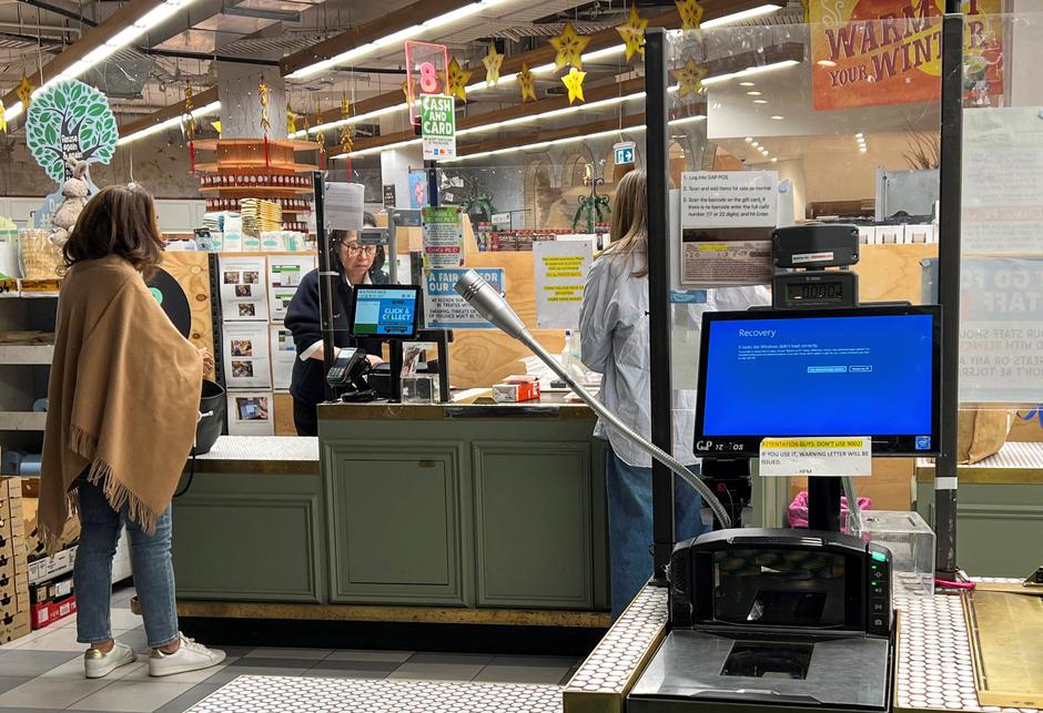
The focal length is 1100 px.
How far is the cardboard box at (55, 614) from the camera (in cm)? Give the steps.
Opposite edges: (30, 617), (75, 607)
True size ≈ 21.3 cm
Size in pixels = √((75 - 30)² + (617 - 607)²) = 46 px
Distance from the camera = focal length · true size / size in pixels = 1100 · 21.3 / 46 = 509.3 cm
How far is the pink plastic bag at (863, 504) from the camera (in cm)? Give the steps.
Opposite edges: (789, 504), (869, 510)
True size ≈ 21.5 cm
Size in pixels = √((869 - 789)² + (510 - 504)²) = 80 px
Distance from the camera = focal length · true size / size in pixels = 1100 · 21.5 / 80 = 295.6 cm
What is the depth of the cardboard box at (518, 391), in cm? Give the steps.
Opposite edges: (492, 394), (539, 390)
True size ≈ 19.0 cm
Size in pixels = √((539 - 492)² + (394 - 390)²) = 47 px
Distance from the camera = focal length · true size / size in pixels = 1100 · 19.0 / 47 = 444.7 cm
